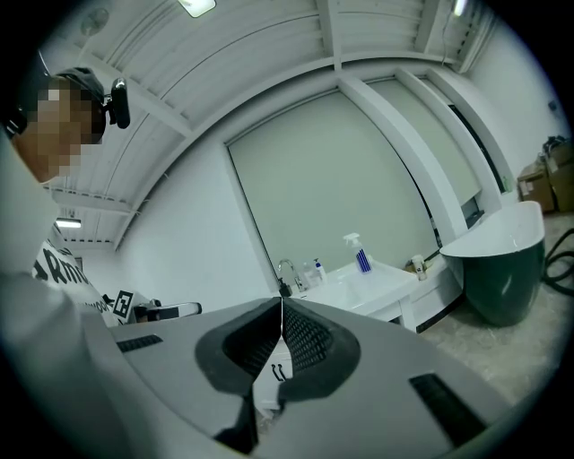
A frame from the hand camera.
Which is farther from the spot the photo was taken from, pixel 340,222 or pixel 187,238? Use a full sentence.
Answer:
Of pixel 340,222 and pixel 187,238, the one with the larger depth is pixel 187,238.
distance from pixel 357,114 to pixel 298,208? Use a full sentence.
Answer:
The direct distance between pixel 357,114 and pixel 298,208 works out to 125.3 cm.
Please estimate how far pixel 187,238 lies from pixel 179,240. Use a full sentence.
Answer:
Measured in 3D, the distance from pixel 187,238 to pixel 179,240 is 16.3 cm.
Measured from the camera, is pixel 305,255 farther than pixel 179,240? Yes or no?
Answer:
No.
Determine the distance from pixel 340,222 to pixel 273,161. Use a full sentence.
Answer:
The distance of pixel 340,222 from pixel 273,161 is about 87.2 cm.
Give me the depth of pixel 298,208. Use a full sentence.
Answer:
Pixel 298,208 lies at roughly 118.2 cm from the camera.
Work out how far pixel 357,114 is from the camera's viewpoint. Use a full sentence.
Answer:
The camera sees pixel 357,114 at a depth of 108.2 cm.
